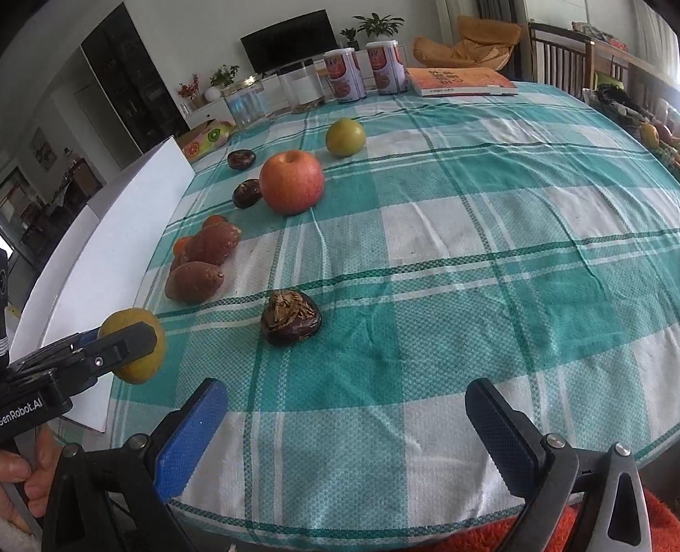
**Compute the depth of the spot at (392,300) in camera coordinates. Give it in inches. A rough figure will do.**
8

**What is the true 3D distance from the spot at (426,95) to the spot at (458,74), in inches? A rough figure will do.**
5

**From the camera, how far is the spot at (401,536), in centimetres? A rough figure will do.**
10

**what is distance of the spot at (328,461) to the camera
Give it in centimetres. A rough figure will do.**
13

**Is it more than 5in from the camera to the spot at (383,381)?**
Yep

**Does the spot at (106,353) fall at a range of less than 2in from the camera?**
Nope

